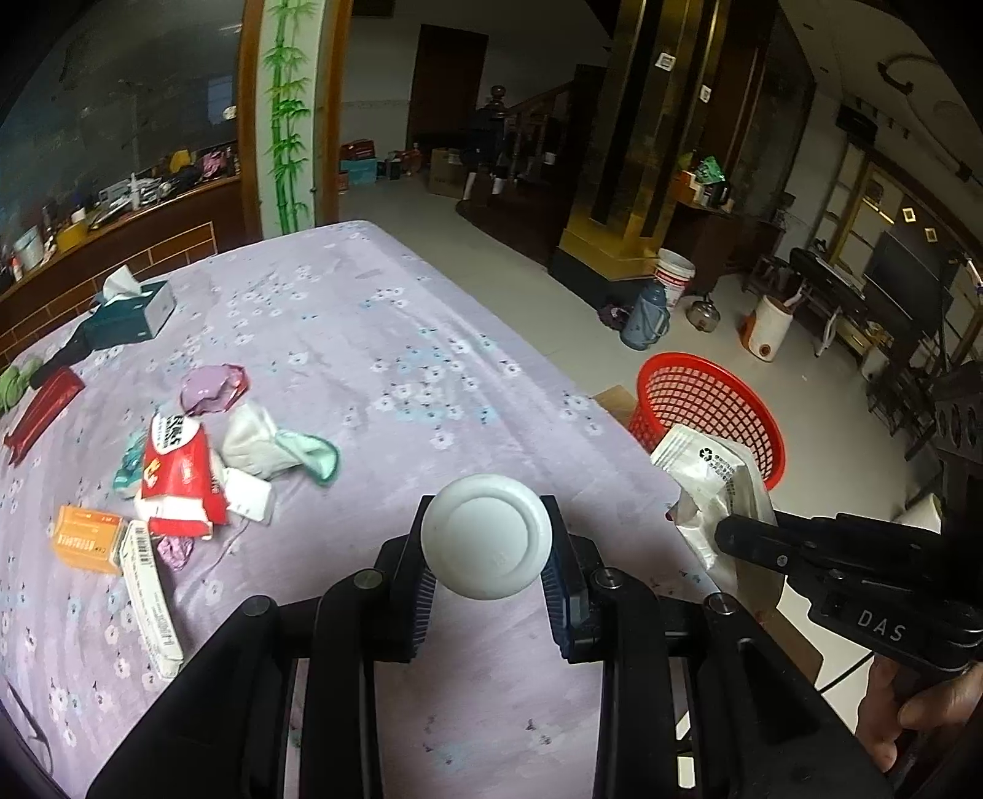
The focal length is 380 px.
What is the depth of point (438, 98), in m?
3.500
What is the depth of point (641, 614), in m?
0.064
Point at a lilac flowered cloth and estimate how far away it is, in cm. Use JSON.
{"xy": [381, 343], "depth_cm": 41.5}
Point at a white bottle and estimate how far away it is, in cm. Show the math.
Pixel: (486, 536)
Edge pixels: (425, 517), (548, 558)
Apparent size = √((548 − 425)² + (558 − 517)²) = 130 px
Actual size ≈ 2.9 cm
Distance = focal length × actual size / apparent size = 380 × 2.9 / 130 = 8.5 cm
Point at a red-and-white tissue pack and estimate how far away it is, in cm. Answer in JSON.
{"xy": [179, 483], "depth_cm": 19.3}
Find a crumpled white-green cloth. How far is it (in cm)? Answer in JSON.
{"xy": [276, 445], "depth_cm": 23.4}
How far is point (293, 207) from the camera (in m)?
1.016
